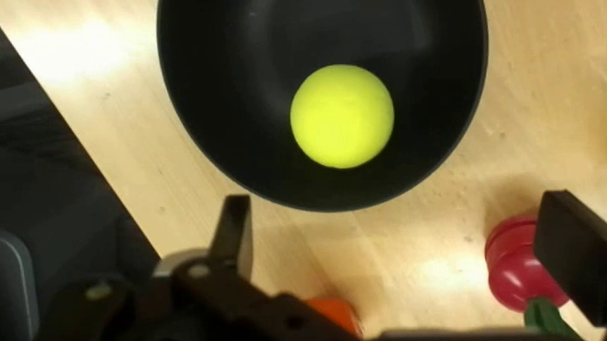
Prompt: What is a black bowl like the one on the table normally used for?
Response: Holding or serving food

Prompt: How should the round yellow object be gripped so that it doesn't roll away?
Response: Gently, from opposite sides

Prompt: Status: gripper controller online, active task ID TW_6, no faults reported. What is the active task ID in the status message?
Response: The active task ID is TW_6.

Prompt: Tell me the distance from the viewpoint to the black bowl seen at (317, 190). (Unit: mm)
Response: 309mm

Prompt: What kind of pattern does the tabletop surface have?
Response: Light wood grain

